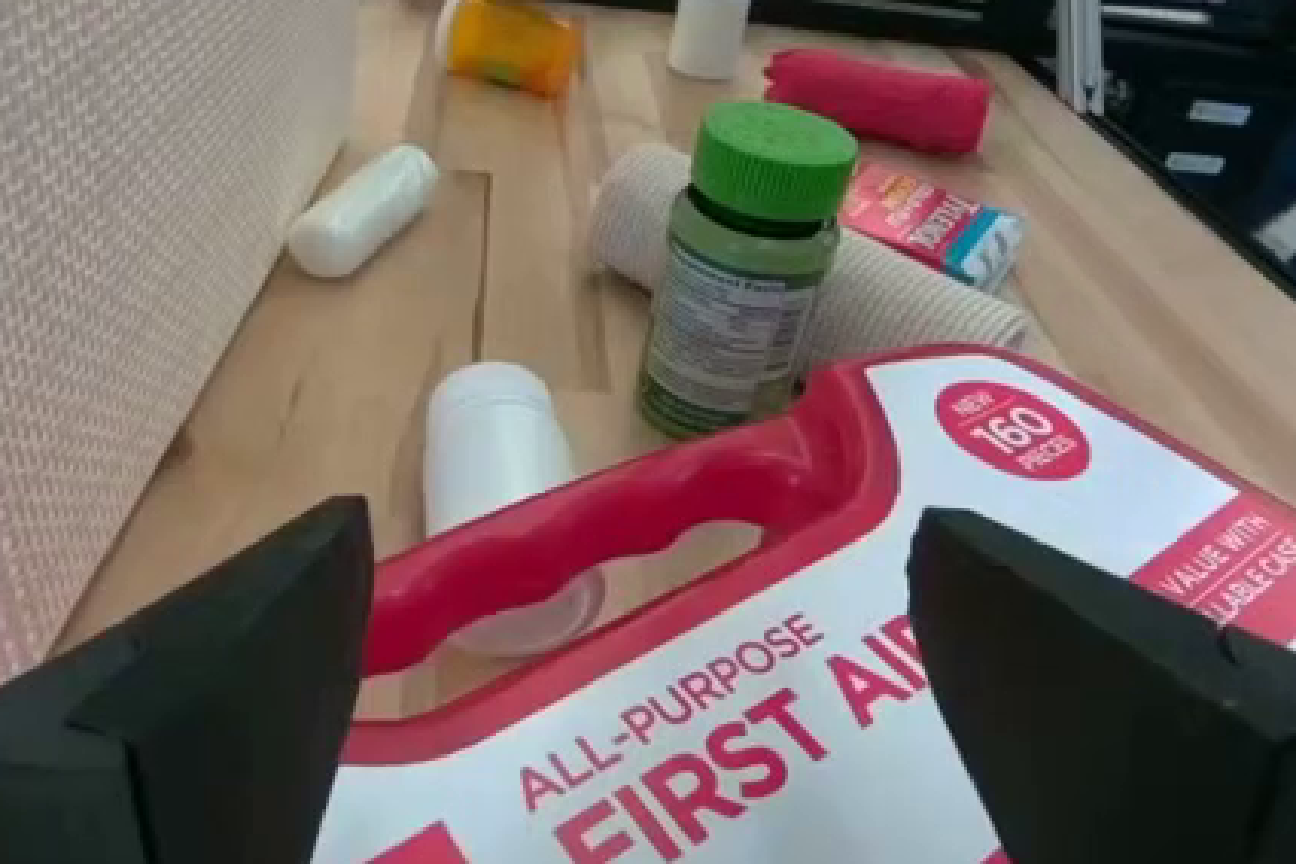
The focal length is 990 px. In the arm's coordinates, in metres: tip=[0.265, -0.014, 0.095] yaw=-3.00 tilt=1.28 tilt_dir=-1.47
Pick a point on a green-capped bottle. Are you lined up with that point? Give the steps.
Green-capped bottle: pixel (749, 235)
Spot straight below the gripper: (585, 777)
Gap right in the image ≈ 0.063 m
Gap up in the image ≈ 0.207 m
Image right, in the arm's axes = (cos(yaw), sin(yaw)) = (cos(-3.00), sin(-3.00)) = (-0.990, -0.141)
Image up, in the arm's axes = (-sin(yaw), cos(yaw)) = (0.141, -0.990)
Move = gap right × image right + gap up × image up = 0.063 × (-0.990, -0.141) + 0.207 × (0.141, -0.990) = (-0.033, -0.214) m
Goal = tip + move = (0.265, -0.014) + (-0.033, -0.214) = (0.232, -0.228) m
Length of the move = √((-0.033)² + (-0.214)²) = 0.217 m
Lined up (within 0.02 m)? 0.217 ≥ 0.02, so no
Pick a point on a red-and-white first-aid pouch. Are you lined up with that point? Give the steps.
Red-and-white first-aid pouch: pixel (710, 759)
Spot straight below the gripper: (585, 777)
Gap right in the image ≈ 0.019 m
Gap up in the image ≈ 0.004 m
Image right, in the arm's axes = (cos(yaw), sin(yaw)) = (cos(-3.00), sin(-3.00)) = (-0.990, -0.141)
Image up, in the arm's axes = (-sin(yaw), cos(yaw)) = (0.141, -0.990)
Move = gap right × image right + gap up × image up = 0.019 × (-0.990, -0.141) + 0.004 × (0.141, -0.990) = (-0.018, -0.007) m
Goal = tip + move = (0.265, -0.014) + (-0.018, -0.007) = (0.247, -0.021) m
Length of the move = √((-0.018)² + (-0.007)²) = 0.019 m
Lined up (within 0.02 m)? 0.019 < 0.02, so yes
